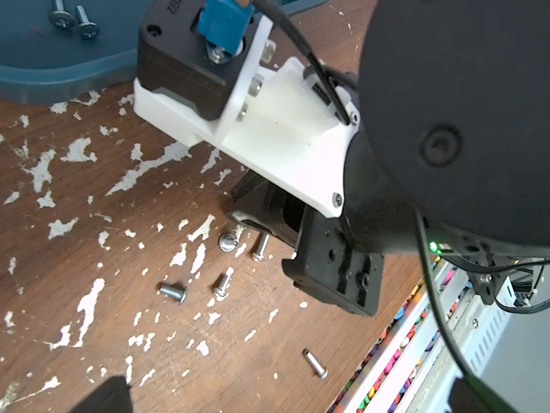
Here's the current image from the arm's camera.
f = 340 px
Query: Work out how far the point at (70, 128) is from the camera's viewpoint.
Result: 7.6 inches
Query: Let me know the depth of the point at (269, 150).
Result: 5.0 inches
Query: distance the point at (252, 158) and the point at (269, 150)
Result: 0.3 inches
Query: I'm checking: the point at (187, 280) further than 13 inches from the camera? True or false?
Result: false
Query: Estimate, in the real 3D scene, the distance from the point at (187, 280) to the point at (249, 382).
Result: 3.2 inches
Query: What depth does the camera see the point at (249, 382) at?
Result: 9.4 inches
